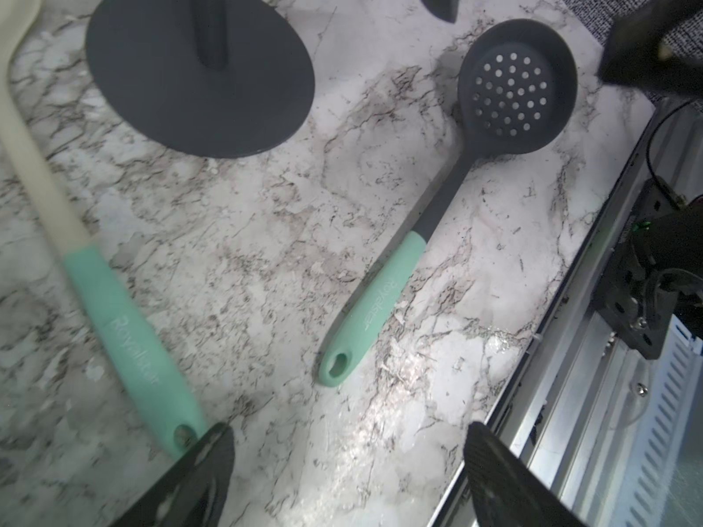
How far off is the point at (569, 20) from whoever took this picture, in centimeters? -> 37.5 centimeters
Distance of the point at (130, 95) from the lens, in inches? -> 6.6 inches
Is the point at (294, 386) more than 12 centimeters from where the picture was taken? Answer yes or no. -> yes
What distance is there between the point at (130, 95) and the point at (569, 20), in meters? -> 0.484 meters
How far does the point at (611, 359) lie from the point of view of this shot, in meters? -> 0.245 meters
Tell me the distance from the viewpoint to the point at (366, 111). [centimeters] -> 22.8 centimeters
